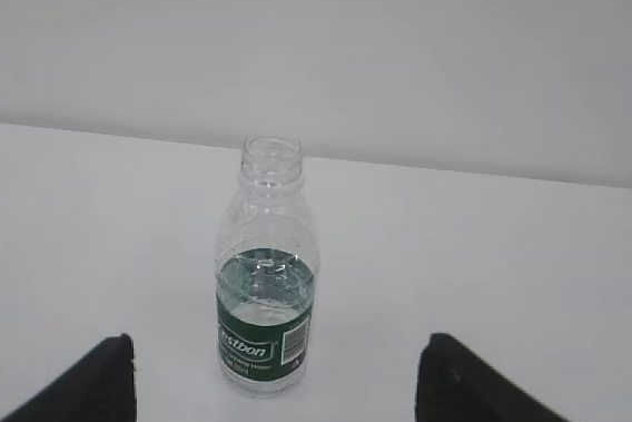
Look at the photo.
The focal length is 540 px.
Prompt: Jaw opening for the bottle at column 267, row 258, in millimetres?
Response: 55

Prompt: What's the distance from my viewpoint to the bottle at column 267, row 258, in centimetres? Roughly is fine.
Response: 28

